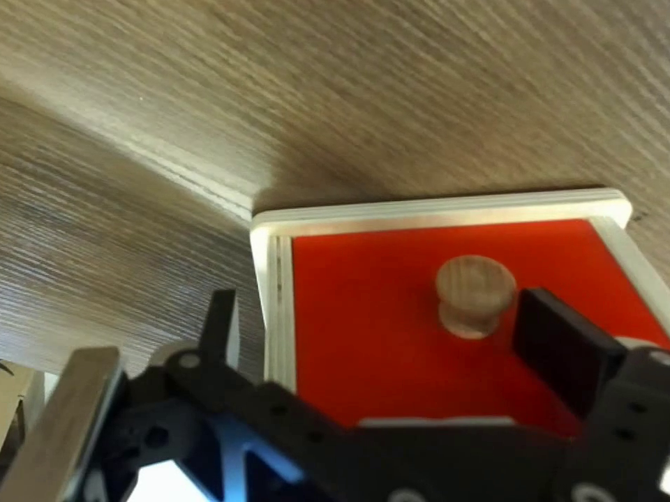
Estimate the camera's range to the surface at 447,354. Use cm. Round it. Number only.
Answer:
17
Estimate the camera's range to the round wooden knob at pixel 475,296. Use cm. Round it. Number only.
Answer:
17
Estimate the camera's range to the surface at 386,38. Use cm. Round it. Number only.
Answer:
17
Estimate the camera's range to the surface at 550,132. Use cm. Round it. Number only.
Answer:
20
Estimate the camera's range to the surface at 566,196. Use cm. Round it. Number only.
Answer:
21
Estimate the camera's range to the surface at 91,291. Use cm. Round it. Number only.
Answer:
24
